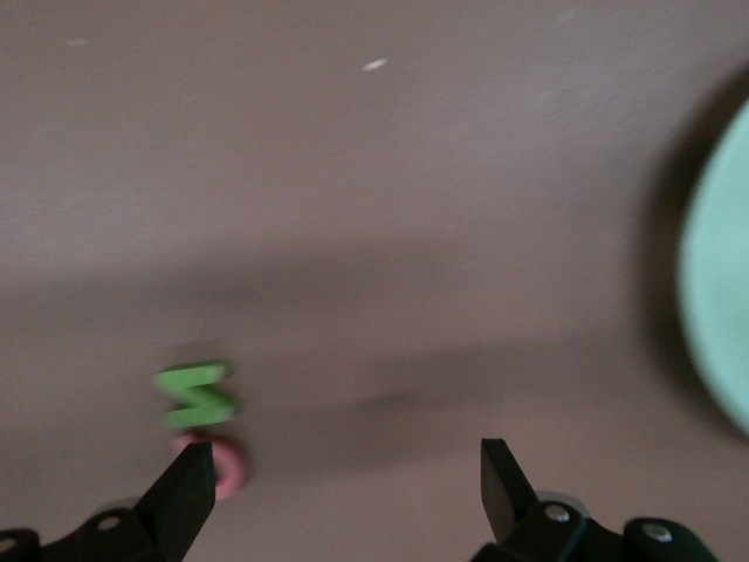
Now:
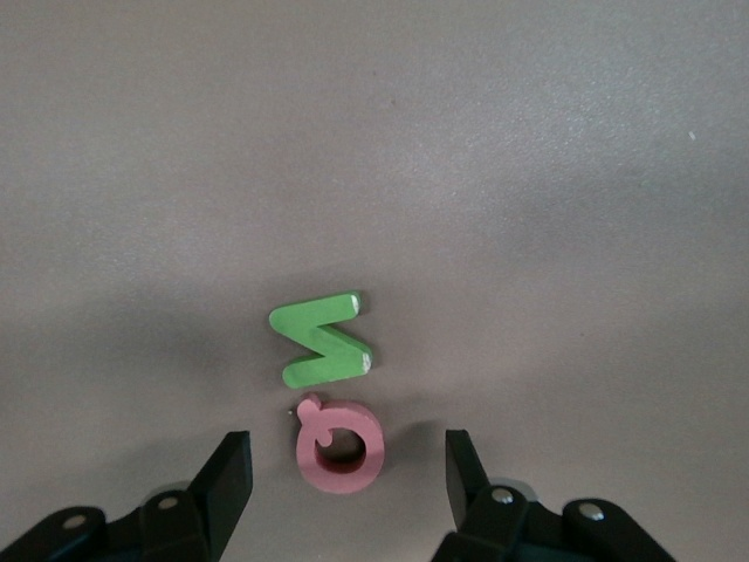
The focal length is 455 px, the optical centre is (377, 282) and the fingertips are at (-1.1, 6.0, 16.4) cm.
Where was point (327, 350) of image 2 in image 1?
[198, 403]
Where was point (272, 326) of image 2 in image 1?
[156, 385]
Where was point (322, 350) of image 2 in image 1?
[194, 403]
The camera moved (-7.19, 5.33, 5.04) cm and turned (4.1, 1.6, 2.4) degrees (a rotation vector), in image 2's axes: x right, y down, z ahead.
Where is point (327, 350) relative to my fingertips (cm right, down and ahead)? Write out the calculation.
Match in image 1: (198, 403)
Lens distortion: small
With the camera's turn undone = (198, 403) rotated by (-4.1, -1.6, -2.4) degrees = (185, 448)
Shift in x = 185 - 327 = -142 px
Pixels from centre = 185 - 377 = -192 px
Depth = (focal length × move right - pixels from centre × move ahead) / shift = (455 × (-7.19) - (-192) × 5.04) / (-142) = (-3271.45 - (-967.68)) / (-142) = -2303.77 / (-142) = 16.2 cm
Right of the camera = (x - centre x) × depth / focal length = (327 - 377) × 16.2 / 455 = -1.8 cm
Down from the camera = (y - centre y) × depth / focal length = (350 - 282) × 16.2 / 455 = 2.4 cm
From the fingertips = (right, down, depth) - fingertips = (-1.8, 2.4, 16.2) - (-1.1, 6.0, 16.4) = (-0.7, -3.6, -0.2) cm
Would the fingertips close on that exact spot? no
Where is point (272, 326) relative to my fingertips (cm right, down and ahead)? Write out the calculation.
Match in image 1: (156, 385)
Lens distortion: small
With the camera's turn undone = (156, 385) rotated by (-4.1, -1.6, -2.4) degrees = (141, 431)
Shift in x = 141 - 272 = -131 px
Pixels from centre = 141 - 377 = -236 px
Depth = (focal length × move right - pixels from centre × move ahead) / shift = (455 × (-7.19) - (-236) × 5.04) / (-131) = (-3271.45 - (-1189.44)) / (-131) = -2082.01 / (-131) = 15.9 cm
Right of the camera = (x - centre x) × depth / focal length = (272 - 377) × 15.9 / 455 = -3.7 cm
Down from the camera = (y - centre y) × depth / focal length = (326 - 282) × 15.9 / 455 = 1.5 cm
From the fingertips = (right, down, depth) - fingertips = (-3.7, 1.5, 15.9) - (-1.1, 6.0, 16.4) = (-2.6, -4.5, -0.5) cm
Would the fingertips close on that exact spot? no
